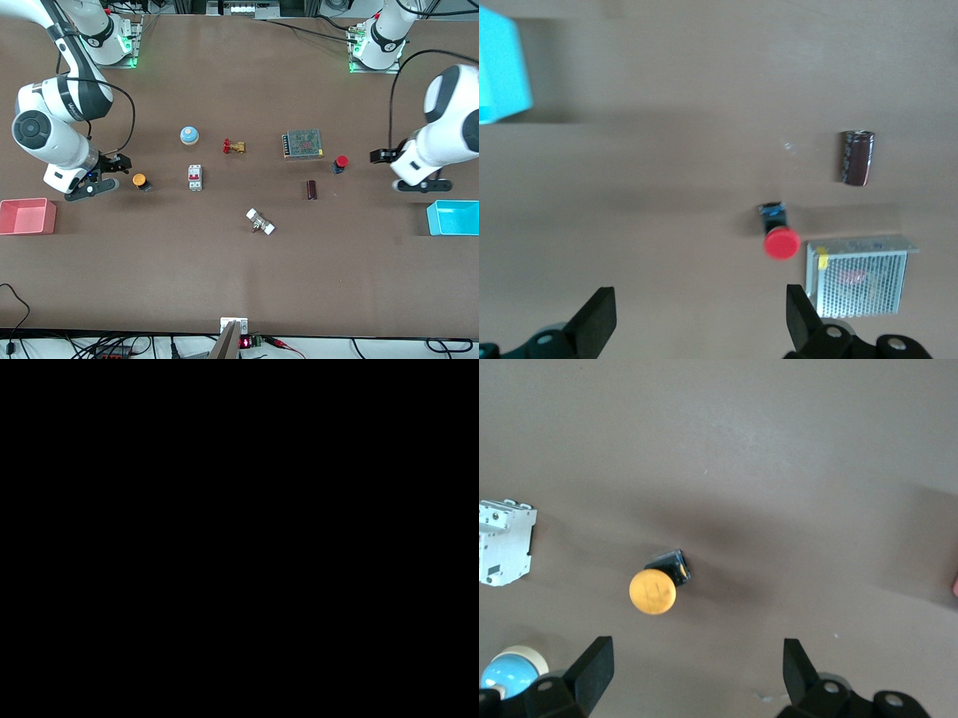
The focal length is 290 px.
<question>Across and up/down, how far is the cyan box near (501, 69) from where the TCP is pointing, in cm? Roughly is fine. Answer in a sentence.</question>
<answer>For a straight-on approach to the cyan box near (501, 69), shift the end effector 21 centimetres to the left and 16 centimetres up.</answer>
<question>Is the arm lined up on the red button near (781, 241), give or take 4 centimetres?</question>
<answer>no</answer>
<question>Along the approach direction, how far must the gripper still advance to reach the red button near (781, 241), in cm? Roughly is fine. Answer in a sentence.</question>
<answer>Along where the gripper points, the separation between its tips and the red button near (781, 241) is 14 centimetres.</answer>
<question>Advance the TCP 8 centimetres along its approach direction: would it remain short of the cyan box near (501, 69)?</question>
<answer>yes</answer>
